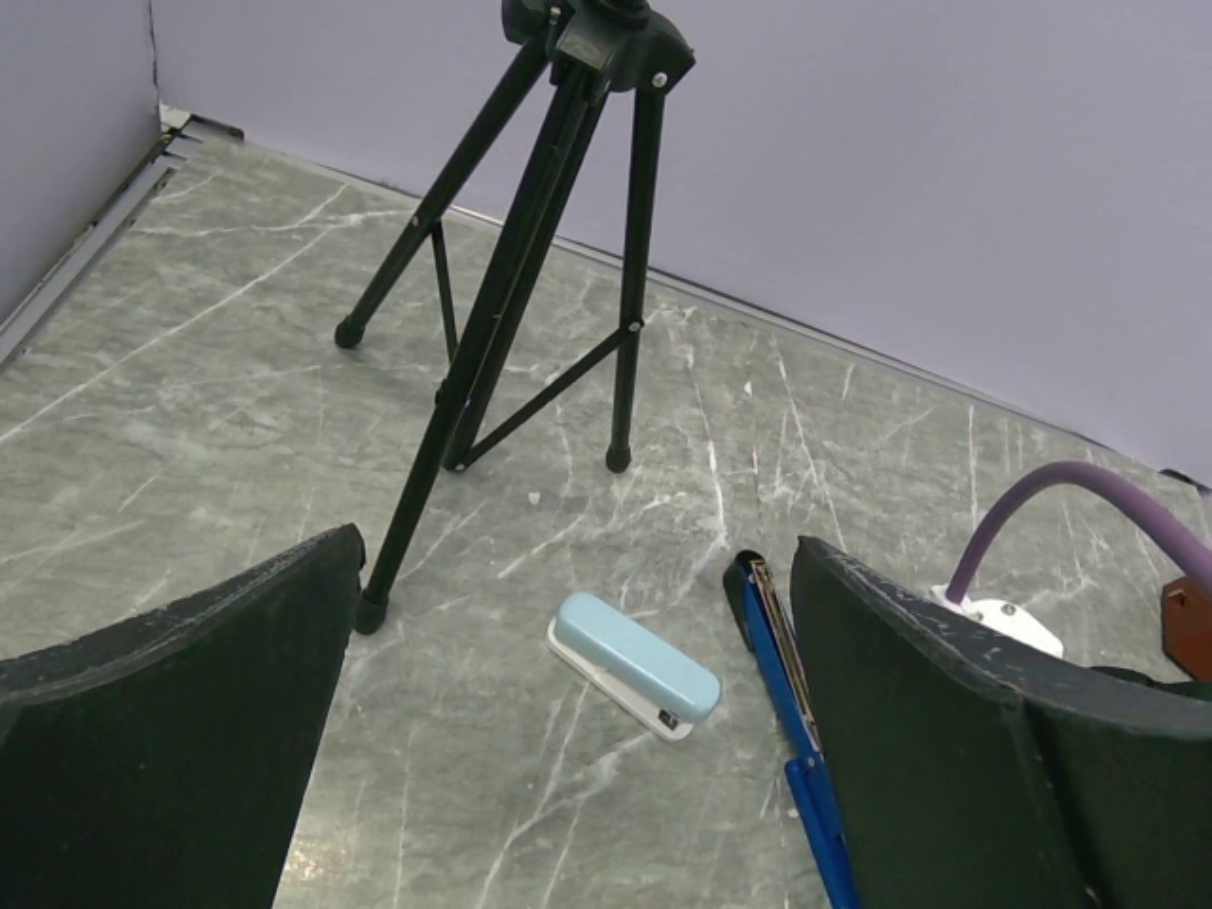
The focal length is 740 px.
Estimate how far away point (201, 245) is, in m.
0.543
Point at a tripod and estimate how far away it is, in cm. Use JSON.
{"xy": [603, 46], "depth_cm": 26.4}
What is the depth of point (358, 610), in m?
0.408
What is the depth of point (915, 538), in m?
0.632
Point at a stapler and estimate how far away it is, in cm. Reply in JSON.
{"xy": [633, 667], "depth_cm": 42.0}
